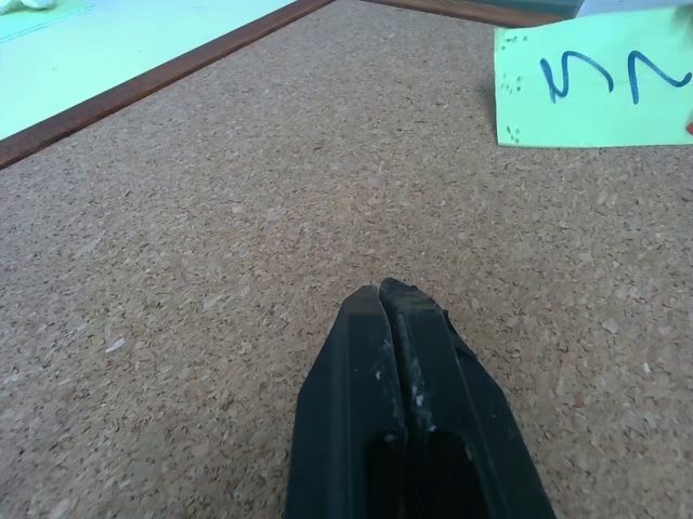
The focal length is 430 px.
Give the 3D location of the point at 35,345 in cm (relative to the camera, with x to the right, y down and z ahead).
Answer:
(-8.0, 2.1, 10.8)

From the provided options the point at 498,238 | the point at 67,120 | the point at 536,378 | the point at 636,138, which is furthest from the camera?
the point at 67,120

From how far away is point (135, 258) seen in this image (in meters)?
0.124

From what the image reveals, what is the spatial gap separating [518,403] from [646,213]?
0.247ft

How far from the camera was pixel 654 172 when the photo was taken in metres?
0.133

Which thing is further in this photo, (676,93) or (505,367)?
(676,93)

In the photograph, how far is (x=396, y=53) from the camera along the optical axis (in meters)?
0.201

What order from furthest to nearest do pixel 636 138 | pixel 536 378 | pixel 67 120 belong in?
1. pixel 67 120
2. pixel 636 138
3. pixel 536 378

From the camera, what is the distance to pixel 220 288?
0.115 m

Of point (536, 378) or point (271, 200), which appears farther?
point (271, 200)

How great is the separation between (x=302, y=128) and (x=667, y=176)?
0.410 ft

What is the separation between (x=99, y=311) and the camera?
0.370 feet

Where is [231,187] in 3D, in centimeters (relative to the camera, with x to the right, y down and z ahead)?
(-3.9, -2.5, 14.3)

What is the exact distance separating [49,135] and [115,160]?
1.64 inches

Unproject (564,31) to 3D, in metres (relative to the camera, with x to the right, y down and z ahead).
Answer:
(0.079, -0.083, 0.150)

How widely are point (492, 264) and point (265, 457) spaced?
7.4cm

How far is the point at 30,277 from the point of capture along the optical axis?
0.123m

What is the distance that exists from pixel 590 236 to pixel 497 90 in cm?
6.9

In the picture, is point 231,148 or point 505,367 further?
point 231,148

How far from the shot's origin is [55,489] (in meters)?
0.085

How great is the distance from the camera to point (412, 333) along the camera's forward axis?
7.2 cm

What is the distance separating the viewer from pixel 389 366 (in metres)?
0.067

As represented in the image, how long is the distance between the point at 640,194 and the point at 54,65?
11.68 inches
